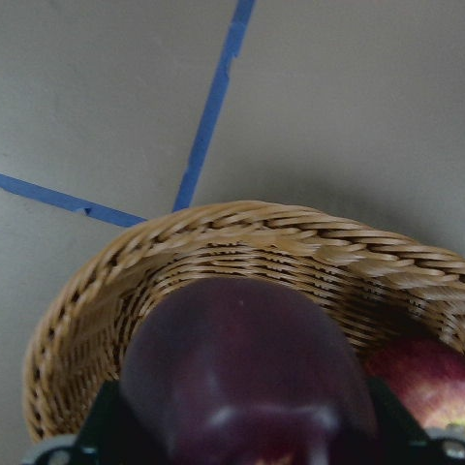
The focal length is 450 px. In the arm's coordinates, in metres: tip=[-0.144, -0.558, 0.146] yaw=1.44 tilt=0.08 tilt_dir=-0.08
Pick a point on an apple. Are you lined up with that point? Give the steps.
Apple: at (447, 392)
Where the gripper would land: (223, 276)
Offset right in the picture ≈ 0.117 m
Offset up in the picture ≈ -0.046 m
Picture right, in the arm's axes = (cos(yaw), sin(yaw)) = (cos(1.44), sin(1.44)) = (0.130, 0.991)
Picture up, in the arm's axes = (-sin(yaw), cos(yaw)) = (-0.991, 0.130)
Move = offset right · picture right + offset up · picture up = 0.117 · (0.130, 0.991) + (-0.046) · (-0.991, 0.130) = (0.061, 0.110) m
Goal = tip + move = (-0.144, -0.558) + (0.061, 0.110) = (-0.083, -0.448) m
Length of the move = √(0.061² + 0.110²) = 0.126 m
Lined up (within 0.02 m)? 0.126 ≥ 0.02, so no
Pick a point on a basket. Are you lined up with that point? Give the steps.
Basket: at (388, 286)
Where the gripper would land: (223, 276)
Offset right in the picture ≈ 0.105 m
Offset up in the picture ≈ -0.004 m
Picture right, in the arm's axes = (cos(yaw), sin(yaw)) = (cos(1.44), sin(1.44)) = (0.130, 0.991)
Picture up, in the arm's axes = (-sin(yaw), cos(yaw)) = (-0.991, 0.130)
Move = offset right · picture right + offset up · picture up = 0.105 · (0.130, 0.991) + (-0.004) · (-0.991, 0.130) = (0.018, 0.104) m
Goal = tip + move = (-0.144, -0.558) + (0.018, 0.104) = (-0.126, -0.454) m
Length of the move = √(0.018² + 0.104²) = 0.106 m
Lined up (within 0.02 m)? 0.106 ≥ 0.02, so no
